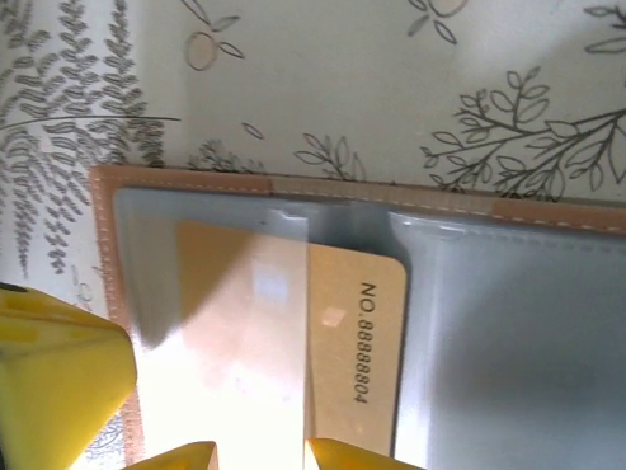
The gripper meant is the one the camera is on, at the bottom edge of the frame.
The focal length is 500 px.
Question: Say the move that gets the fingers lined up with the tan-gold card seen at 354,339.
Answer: right: 1.9 cm, then up: 1.8 cm

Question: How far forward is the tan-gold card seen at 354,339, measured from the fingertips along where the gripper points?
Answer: 1.5 cm

